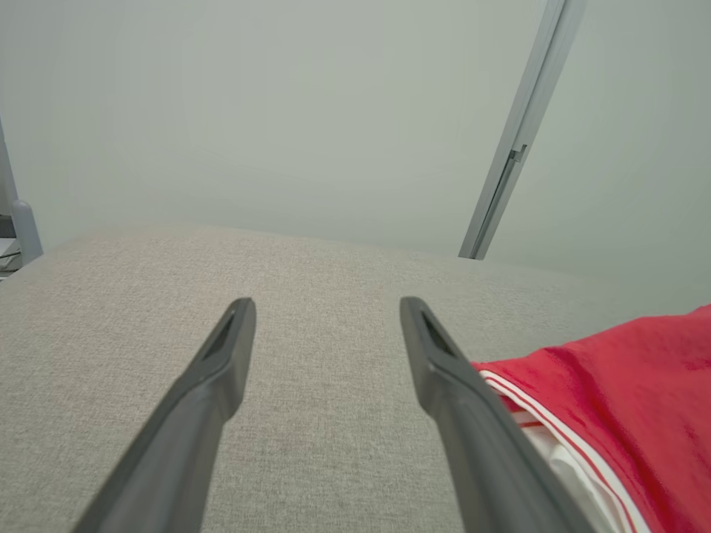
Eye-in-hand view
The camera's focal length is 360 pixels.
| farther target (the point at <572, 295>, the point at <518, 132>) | point at <518, 132> |
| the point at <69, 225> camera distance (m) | 0.753 |
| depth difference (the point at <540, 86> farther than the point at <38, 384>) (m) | 0.485 |
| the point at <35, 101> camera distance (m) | 0.634 |
